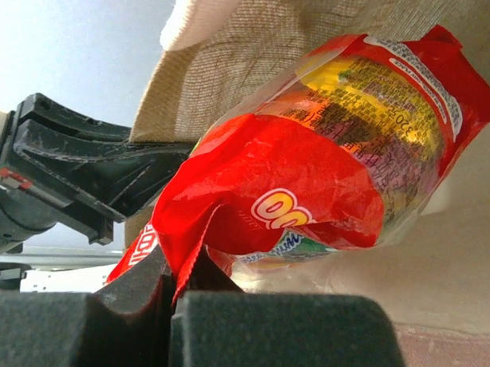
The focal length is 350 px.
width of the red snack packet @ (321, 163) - 6 centimetres
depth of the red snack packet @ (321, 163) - 10 centimetres
